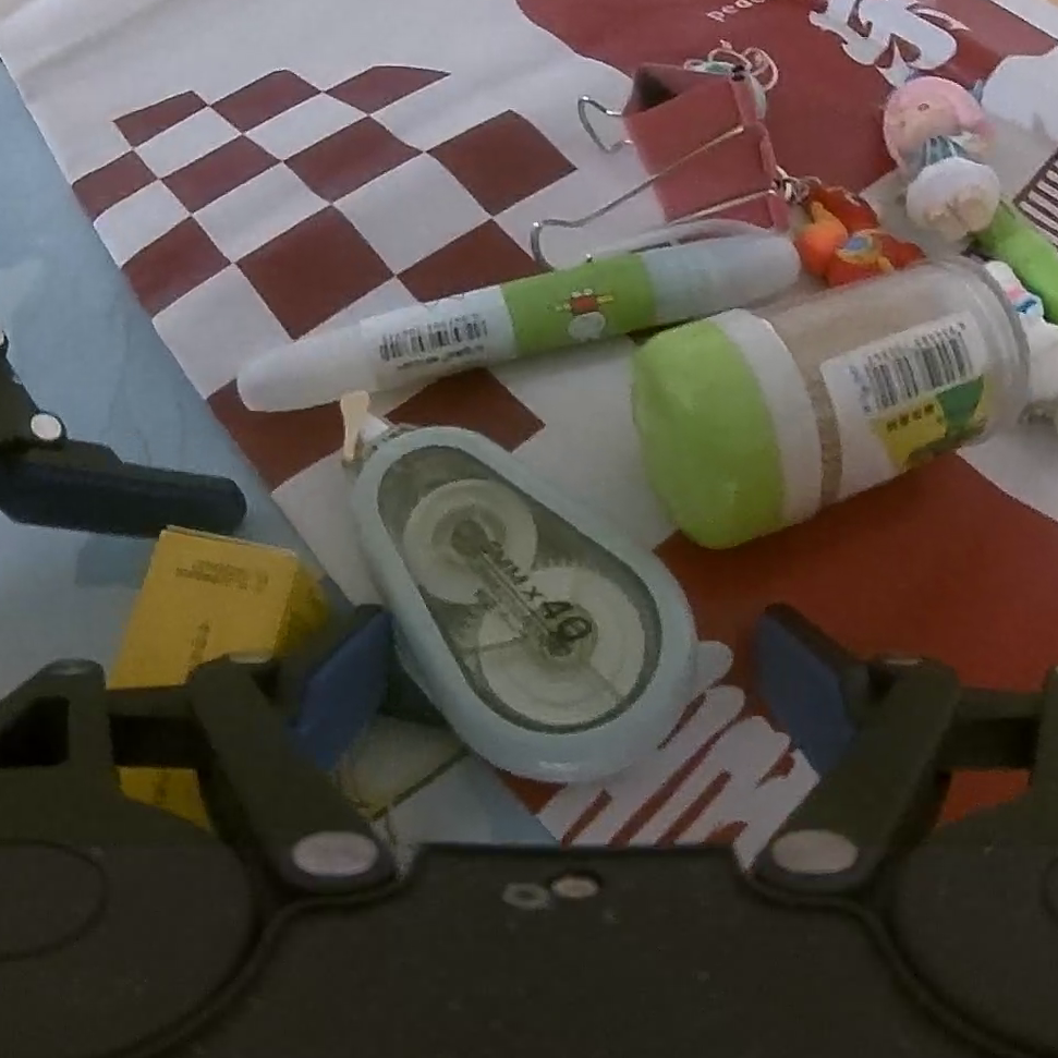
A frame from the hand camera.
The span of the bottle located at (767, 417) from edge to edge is 40 millimetres.
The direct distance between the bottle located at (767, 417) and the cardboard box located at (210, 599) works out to 108 millimetres.
